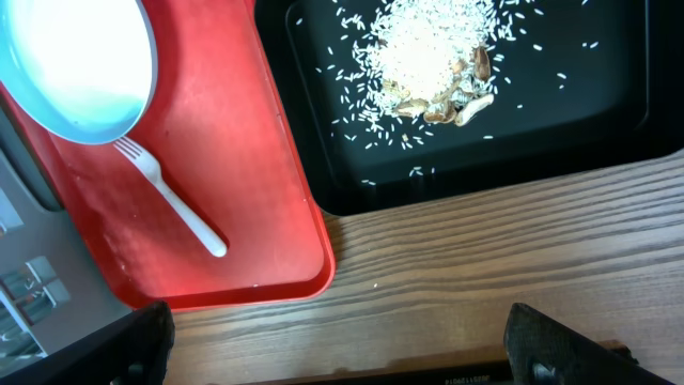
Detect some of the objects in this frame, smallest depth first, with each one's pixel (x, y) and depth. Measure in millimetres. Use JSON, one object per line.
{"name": "black tray", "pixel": [595, 85], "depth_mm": 253}
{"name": "brown shell piece", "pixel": [482, 63], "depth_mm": 261}
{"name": "white rice pile", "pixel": [418, 45], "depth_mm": 265}
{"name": "brown shell piece", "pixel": [448, 114], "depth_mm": 279}
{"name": "brown shell piece", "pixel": [412, 108], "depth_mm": 283}
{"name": "red tray", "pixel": [217, 131], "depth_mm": 333}
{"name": "light blue bowl", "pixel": [86, 71], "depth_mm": 336}
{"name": "white plastic fork", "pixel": [150, 167], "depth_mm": 358}
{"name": "gray plastic container", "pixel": [53, 294], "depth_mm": 382}

